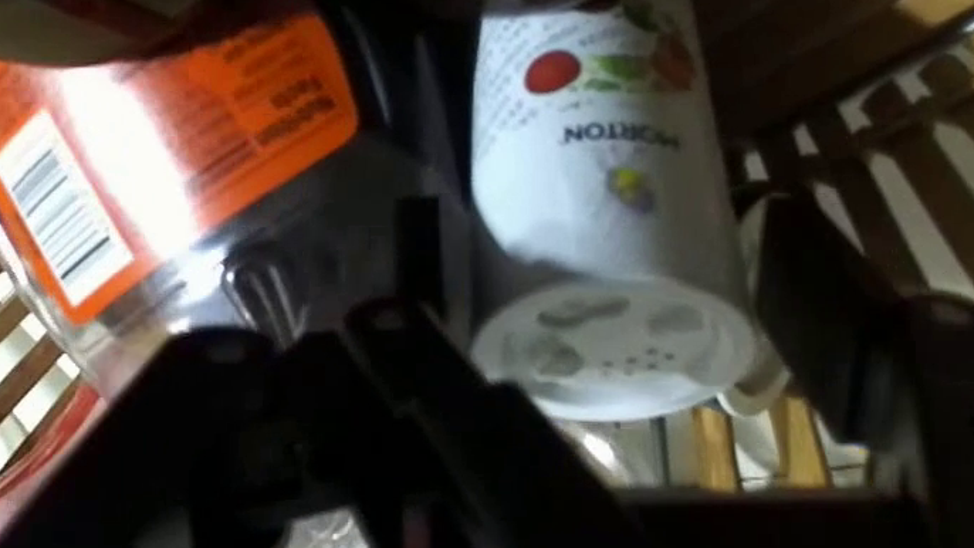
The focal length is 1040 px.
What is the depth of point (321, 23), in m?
0.178
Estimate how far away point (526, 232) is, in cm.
15.0
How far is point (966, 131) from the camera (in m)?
0.203
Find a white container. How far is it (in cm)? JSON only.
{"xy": [615, 321], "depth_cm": 14.7}
